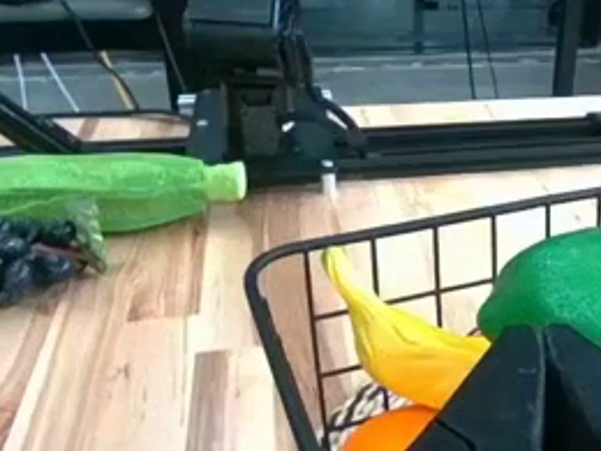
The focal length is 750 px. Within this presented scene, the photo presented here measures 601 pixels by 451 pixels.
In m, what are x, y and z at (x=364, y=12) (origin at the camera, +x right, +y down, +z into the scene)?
(0.307, -0.996, 3.519)

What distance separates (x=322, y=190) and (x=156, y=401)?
257 millimetres

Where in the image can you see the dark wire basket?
[414, 260]

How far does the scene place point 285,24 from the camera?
60.0cm

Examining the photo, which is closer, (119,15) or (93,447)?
(93,447)

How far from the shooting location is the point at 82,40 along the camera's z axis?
951mm

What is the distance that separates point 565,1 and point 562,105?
179.1 cm

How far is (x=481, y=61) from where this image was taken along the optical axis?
3.402 metres

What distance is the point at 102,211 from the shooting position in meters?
0.563

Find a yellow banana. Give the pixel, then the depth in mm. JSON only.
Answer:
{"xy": [394, 341], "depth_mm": 300}

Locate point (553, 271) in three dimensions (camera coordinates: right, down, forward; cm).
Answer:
(8.5, 1.6, 24.2)

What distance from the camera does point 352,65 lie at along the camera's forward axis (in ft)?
11.217

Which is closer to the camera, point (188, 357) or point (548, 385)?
point (548, 385)

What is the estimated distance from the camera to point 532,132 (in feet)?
2.261

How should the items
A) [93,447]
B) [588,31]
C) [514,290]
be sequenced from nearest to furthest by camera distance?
[514,290] → [93,447] → [588,31]

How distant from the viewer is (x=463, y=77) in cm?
327.3

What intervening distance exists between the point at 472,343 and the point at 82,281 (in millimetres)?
317

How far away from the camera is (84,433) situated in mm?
413

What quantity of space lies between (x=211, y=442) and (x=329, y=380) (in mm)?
71
